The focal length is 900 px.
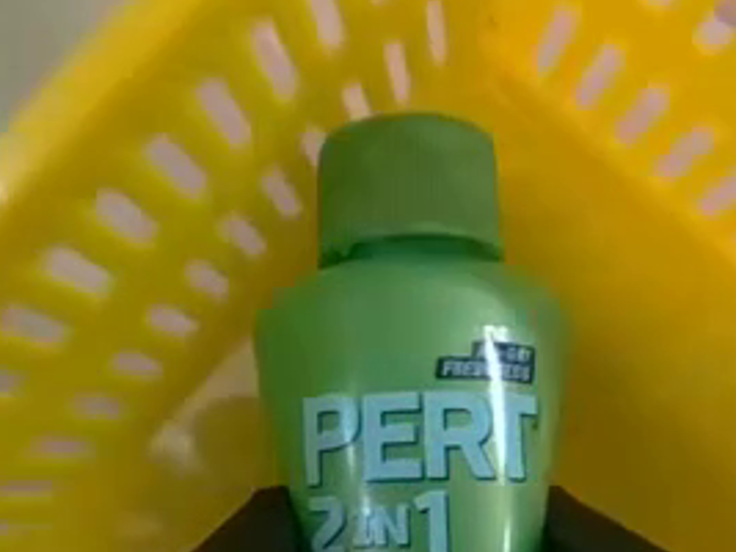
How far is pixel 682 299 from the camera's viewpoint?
0.124 metres

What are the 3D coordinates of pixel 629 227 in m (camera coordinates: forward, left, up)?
(0.125, -0.036, 0.006)

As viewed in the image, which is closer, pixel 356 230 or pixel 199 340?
pixel 356 230

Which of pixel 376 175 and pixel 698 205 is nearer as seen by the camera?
pixel 376 175

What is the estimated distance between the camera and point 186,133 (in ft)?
0.295

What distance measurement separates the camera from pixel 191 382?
12.5cm

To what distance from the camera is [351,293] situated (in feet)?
0.284

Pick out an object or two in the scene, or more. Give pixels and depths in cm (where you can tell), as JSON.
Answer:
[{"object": "green bottle", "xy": [406, 465], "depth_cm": 8.2}, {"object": "yellow basket", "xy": [729, 227]}]

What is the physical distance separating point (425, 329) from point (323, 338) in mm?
10

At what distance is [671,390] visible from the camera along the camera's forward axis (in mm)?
122

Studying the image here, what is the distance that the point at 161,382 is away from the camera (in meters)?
0.121

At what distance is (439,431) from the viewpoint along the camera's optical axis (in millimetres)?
82

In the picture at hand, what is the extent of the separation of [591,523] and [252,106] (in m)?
0.056

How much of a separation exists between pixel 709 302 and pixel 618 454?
0.079 feet

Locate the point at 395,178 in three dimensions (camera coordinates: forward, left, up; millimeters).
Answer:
(93, -3, 10)

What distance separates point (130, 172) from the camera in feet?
0.284
